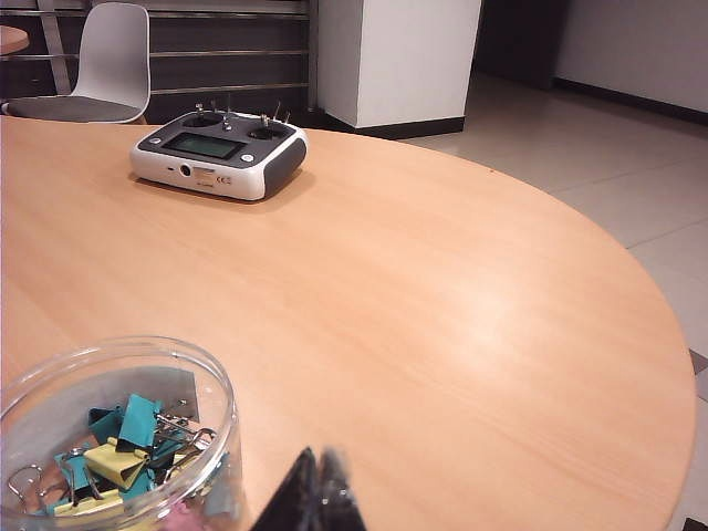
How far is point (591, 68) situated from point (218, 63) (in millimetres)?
3572

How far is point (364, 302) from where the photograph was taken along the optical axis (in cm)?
39.6

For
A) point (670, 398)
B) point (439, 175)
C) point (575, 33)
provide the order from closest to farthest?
point (670, 398) < point (439, 175) < point (575, 33)

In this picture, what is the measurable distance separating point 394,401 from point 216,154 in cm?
36.6

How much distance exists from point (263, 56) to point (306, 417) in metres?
3.371

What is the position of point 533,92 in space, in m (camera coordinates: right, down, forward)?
(1.773, -1.755, 5.169)

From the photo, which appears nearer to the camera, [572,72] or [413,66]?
[413,66]

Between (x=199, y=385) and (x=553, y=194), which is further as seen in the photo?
(x=553, y=194)

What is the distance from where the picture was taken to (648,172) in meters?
3.208

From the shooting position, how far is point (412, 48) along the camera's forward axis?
325.0 cm

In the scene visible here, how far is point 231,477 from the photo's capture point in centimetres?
25.0

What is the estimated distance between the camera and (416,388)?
31.7 centimetres

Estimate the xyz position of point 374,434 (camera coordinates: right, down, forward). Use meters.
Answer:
(0.008, 0.096, 0.284)

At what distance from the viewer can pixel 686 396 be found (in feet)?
1.067

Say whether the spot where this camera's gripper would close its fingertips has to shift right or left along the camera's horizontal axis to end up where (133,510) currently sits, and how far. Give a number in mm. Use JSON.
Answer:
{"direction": "left", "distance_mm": 84}

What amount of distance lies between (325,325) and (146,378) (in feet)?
0.437

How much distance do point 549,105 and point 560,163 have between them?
1680 millimetres

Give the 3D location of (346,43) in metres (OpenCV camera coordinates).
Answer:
(-0.085, -1.380, 3.163)

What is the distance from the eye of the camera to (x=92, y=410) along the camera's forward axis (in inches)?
10.08

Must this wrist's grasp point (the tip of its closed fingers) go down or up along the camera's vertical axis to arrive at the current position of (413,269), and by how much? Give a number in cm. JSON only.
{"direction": "up", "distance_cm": 3.2}

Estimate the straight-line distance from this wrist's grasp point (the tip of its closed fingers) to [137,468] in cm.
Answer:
17.6

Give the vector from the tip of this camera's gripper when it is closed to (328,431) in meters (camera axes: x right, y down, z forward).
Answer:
(-0.009, 0.058, 0.188)

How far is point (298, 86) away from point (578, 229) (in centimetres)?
326.1

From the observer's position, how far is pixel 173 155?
0.550 meters

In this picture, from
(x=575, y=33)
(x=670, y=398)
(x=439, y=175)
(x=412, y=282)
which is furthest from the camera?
(x=575, y=33)

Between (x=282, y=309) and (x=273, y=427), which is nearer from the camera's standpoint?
(x=273, y=427)

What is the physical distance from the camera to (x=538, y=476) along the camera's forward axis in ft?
0.870
